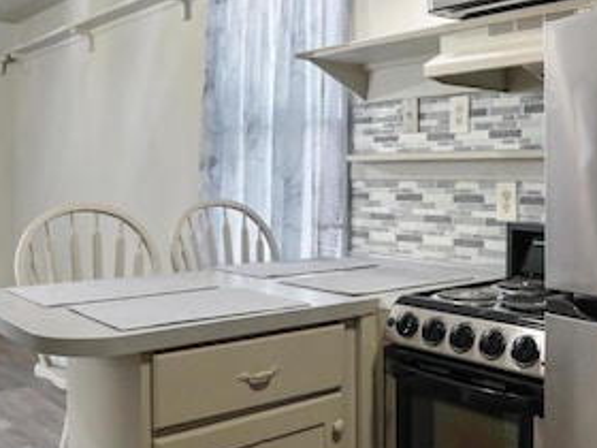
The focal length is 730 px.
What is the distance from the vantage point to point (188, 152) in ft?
12.7

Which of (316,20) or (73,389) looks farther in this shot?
(316,20)

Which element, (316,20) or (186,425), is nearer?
(186,425)

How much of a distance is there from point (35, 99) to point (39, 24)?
577 mm

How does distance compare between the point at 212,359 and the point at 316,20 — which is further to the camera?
the point at 316,20

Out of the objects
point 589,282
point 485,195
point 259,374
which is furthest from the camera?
point 485,195

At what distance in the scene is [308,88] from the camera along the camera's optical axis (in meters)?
2.92

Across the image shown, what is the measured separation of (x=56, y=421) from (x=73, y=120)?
7.13 ft

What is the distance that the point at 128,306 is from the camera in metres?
1.73

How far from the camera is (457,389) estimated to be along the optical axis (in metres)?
1.64

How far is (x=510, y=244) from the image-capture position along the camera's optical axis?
2177mm

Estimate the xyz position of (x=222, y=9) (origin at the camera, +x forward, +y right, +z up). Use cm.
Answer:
(343, -36, 102)

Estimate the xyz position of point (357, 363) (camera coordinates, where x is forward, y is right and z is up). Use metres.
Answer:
(1.87, 0.15, -0.35)

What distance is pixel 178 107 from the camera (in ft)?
12.9

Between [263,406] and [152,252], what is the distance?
1.05m

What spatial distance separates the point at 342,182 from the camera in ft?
9.12

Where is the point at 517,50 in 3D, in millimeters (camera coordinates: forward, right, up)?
(1861, 567, 451)

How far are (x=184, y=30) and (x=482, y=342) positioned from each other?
2.81m

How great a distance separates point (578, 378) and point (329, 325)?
62 cm

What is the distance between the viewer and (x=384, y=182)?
2.69 metres

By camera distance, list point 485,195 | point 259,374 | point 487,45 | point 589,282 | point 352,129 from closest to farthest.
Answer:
point 589,282 < point 259,374 < point 487,45 < point 485,195 < point 352,129

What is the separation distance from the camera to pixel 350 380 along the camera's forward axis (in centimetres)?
185

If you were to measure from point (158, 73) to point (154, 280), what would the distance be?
7.20ft
